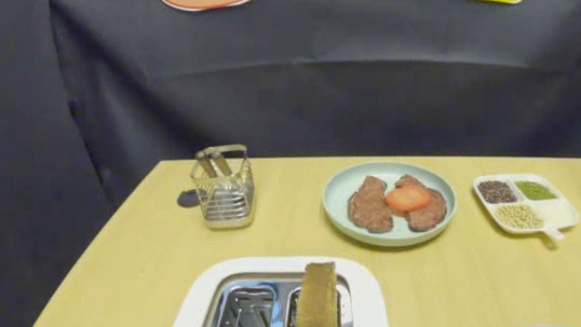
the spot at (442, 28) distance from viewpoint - 64.1 cm.
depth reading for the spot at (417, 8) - 63.0 cm.
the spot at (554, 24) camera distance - 56.8 cm.
